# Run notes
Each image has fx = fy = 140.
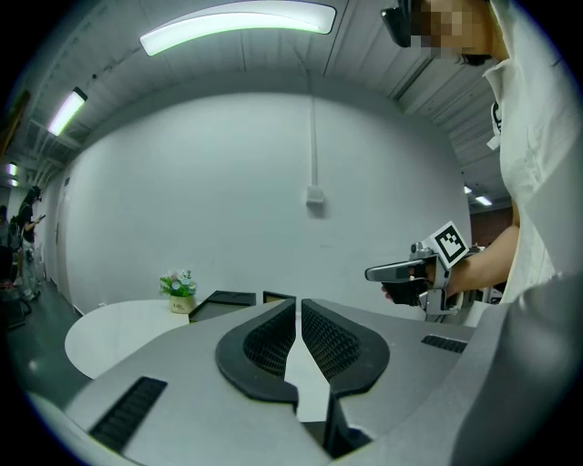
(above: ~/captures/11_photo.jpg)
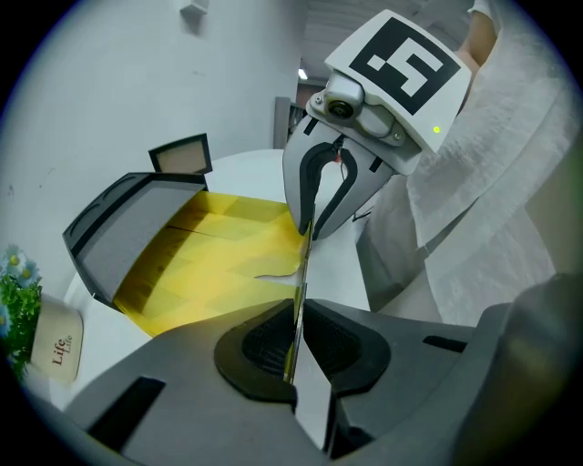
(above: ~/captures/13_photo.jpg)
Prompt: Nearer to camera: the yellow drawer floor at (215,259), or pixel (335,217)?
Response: Pixel (335,217)

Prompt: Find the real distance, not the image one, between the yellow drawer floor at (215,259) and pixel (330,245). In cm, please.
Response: ~17.2 cm

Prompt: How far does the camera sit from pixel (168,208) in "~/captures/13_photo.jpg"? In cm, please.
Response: ~14.3 cm

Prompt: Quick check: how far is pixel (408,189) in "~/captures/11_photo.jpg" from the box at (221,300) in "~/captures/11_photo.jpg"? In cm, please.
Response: ~135.3 cm

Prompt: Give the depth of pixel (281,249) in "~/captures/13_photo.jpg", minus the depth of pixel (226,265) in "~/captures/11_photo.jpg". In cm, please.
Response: -47.3 cm

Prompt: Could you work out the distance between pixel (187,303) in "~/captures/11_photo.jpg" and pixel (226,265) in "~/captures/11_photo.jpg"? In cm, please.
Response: ~26.3 cm

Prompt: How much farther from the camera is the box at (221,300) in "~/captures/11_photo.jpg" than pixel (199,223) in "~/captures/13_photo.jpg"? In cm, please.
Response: 31.5 cm

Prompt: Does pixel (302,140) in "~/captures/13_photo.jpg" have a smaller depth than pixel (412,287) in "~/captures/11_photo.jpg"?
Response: Yes

